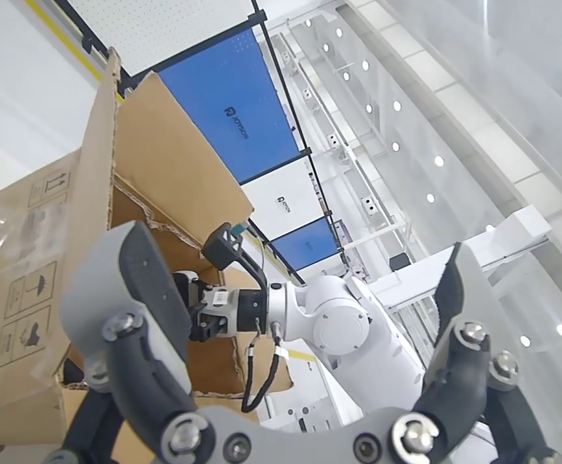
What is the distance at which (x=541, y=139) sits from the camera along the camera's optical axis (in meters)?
4.866

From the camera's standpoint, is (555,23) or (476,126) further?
(476,126)

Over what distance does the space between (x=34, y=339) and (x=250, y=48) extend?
2.458m

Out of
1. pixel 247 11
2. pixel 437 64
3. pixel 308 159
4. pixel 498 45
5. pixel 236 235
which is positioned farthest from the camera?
pixel 437 64

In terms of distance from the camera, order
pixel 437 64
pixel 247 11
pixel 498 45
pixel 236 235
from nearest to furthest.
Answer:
pixel 236 235
pixel 247 11
pixel 498 45
pixel 437 64

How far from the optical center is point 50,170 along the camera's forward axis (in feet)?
1.048

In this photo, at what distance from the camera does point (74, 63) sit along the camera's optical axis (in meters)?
1.825

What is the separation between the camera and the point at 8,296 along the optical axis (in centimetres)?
25.4

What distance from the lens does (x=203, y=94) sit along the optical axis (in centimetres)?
245.7

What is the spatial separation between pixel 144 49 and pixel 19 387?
242.6cm

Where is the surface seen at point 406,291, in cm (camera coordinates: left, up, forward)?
(-235.5, -112.4, 563.3)

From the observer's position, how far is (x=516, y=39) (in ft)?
15.031

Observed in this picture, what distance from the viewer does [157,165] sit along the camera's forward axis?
1.327 feet

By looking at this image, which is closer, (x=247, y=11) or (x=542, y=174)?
(x=247, y=11)

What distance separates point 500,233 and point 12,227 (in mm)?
6499

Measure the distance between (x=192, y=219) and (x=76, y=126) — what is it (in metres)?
1.602

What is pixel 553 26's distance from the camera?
3926mm

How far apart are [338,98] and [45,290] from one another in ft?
30.796

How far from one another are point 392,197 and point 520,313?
374.9cm

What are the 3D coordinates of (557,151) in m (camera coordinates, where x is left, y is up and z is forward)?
(-4.608, 1.344, 4.674)

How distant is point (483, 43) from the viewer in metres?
5.187

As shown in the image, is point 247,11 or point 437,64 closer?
point 247,11

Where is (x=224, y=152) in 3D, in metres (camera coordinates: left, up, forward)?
(0.539, 0.770, 3.022)
